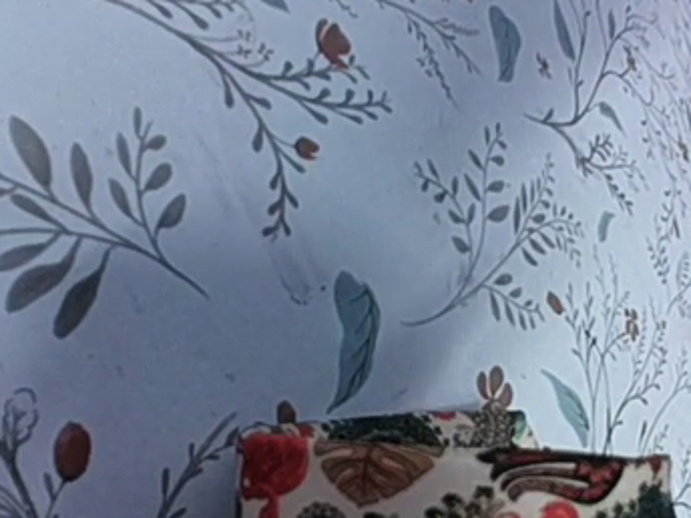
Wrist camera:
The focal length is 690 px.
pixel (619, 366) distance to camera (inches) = 8.8
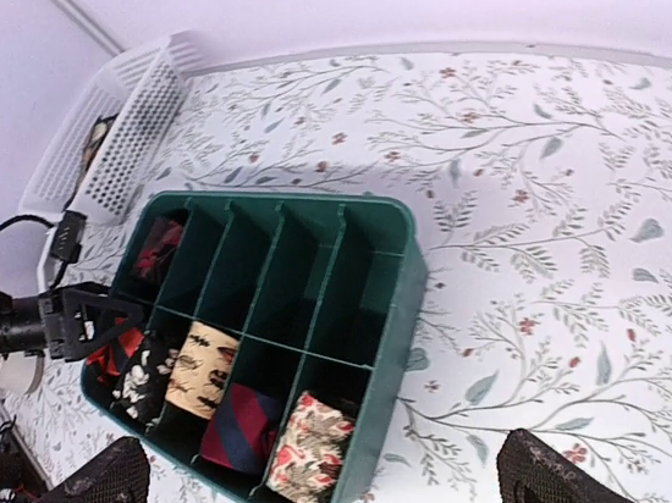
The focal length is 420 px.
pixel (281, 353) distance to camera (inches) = 14.2
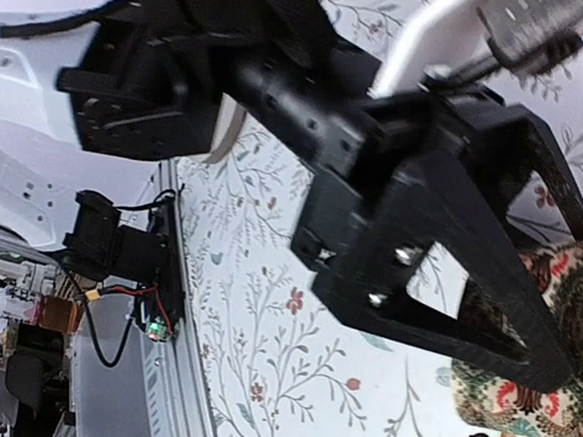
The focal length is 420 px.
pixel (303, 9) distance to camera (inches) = 5.5
